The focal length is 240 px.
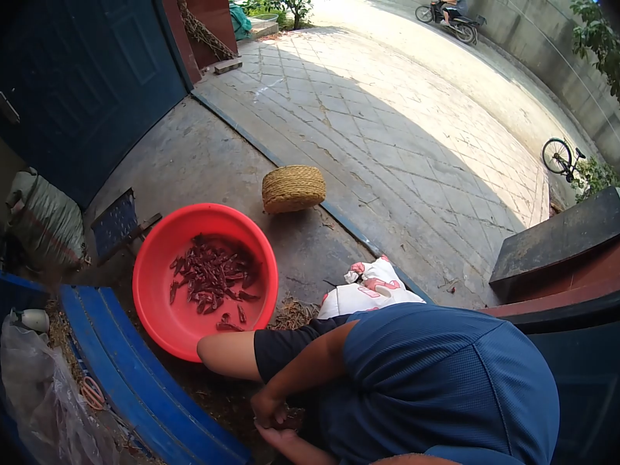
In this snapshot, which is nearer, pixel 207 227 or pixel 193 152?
pixel 207 227

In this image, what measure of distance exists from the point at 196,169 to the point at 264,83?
959mm

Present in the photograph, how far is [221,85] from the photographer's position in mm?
1640

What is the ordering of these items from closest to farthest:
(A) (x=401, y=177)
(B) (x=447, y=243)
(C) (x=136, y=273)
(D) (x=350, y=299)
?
(D) (x=350, y=299)
(C) (x=136, y=273)
(B) (x=447, y=243)
(A) (x=401, y=177)

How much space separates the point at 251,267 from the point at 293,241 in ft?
0.761

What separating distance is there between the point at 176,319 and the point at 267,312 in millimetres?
482

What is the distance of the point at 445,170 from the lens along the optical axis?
1453 mm

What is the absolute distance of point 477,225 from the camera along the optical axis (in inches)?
49.85

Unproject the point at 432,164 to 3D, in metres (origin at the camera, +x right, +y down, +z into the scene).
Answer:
(0.842, -0.466, 1.435)

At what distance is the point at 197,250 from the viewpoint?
105.7 cm

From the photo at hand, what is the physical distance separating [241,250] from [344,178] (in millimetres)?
652

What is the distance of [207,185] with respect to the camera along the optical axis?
1.264 metres

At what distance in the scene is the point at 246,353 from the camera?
18.87 inches

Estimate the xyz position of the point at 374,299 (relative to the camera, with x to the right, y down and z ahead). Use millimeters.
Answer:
(178, 185, 622)

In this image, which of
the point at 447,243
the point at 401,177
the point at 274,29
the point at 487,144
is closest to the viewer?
the point at 447,243

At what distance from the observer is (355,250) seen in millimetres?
1113

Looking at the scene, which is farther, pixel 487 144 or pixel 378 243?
pixel 487 144

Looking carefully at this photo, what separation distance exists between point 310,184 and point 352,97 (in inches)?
48.60

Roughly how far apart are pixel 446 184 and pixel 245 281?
4.489 feet

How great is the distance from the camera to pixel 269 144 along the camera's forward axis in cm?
131.3

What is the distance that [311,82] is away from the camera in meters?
1.739

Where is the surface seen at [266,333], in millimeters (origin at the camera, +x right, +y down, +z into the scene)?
(-101, 234, 510)

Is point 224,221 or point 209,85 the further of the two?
point 209,85
